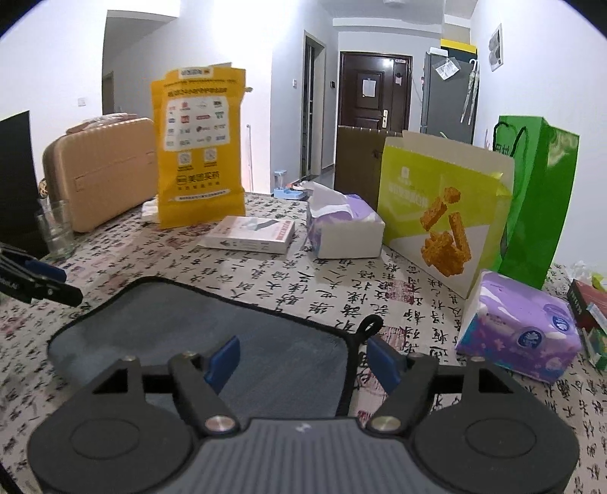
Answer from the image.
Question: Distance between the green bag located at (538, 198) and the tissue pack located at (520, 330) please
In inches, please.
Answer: 8.3 in

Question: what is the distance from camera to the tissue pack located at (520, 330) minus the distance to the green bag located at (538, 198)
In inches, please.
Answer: -2.8 in

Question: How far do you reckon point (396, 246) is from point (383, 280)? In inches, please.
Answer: 3.7 in

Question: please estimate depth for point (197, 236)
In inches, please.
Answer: 19.0 in

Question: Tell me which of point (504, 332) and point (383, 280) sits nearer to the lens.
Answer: point (504, 332)

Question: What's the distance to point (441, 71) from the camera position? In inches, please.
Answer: 79.1 in

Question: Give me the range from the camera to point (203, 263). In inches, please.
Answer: 15.9 in

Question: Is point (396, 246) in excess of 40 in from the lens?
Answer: no

